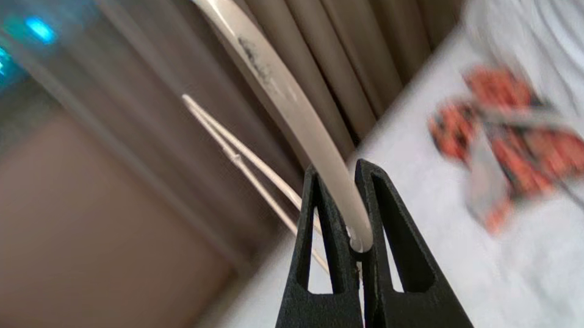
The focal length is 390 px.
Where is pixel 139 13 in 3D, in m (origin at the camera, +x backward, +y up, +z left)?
(-1.453, 0.532, 0.539)

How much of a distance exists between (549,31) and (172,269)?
162.0 cm

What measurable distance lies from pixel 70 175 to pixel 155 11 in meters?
0.665

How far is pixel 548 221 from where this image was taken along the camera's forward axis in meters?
0.718

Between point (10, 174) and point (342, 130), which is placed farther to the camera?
point (342, 130)

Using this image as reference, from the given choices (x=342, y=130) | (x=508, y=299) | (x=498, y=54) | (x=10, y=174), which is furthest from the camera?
(x=342, y=130)

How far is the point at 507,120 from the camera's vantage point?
2.910 feet

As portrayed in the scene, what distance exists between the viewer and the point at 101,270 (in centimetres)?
155.2

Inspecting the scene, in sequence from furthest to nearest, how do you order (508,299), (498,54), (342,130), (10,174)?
(342,130) → (10,174) → (498,54) → (508,299)

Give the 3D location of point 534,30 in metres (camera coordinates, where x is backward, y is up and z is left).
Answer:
(-0.876, 0.307, -0.557)

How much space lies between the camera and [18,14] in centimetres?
124.5

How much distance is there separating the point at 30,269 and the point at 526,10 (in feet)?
5.608

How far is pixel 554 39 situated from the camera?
0.814m

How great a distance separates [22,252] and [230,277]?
88.5 centimetres

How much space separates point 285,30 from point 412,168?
902 mm

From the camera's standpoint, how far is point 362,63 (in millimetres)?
1813

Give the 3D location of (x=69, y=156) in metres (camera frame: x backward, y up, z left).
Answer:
(-1.416, 0.024, 0.774)

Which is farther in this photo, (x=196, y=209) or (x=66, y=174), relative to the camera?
(x=196, y=209)

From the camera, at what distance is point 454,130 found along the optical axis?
3.061 feet

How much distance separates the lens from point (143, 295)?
1.679 meters

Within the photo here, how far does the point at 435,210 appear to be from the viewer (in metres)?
0.863

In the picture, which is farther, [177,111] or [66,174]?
[177,111]

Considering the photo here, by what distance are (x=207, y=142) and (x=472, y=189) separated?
1.182m
